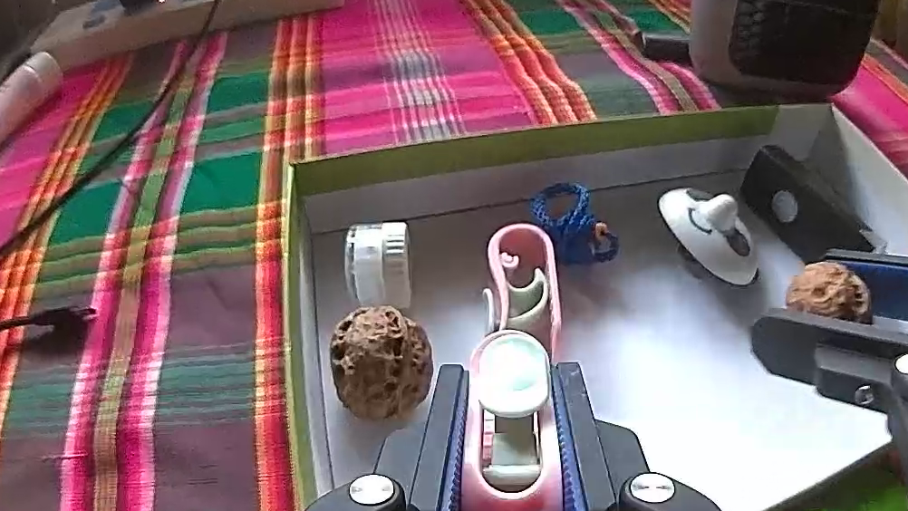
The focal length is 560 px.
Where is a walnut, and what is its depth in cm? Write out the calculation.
Position in the image: (379, 349)
Edge pixels: (375, 306), (386, 418)
Size in pixels = √((386 - 375)² + (418 - 306)²) = 113 px
Physical size ≈ 3.1 cm
Distance = focal length × physical size / size in pixels = 560 × 3.1 / 113 = 15.4 cm
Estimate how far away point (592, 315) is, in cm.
18.5
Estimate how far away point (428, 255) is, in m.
0.199
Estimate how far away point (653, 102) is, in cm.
28.0
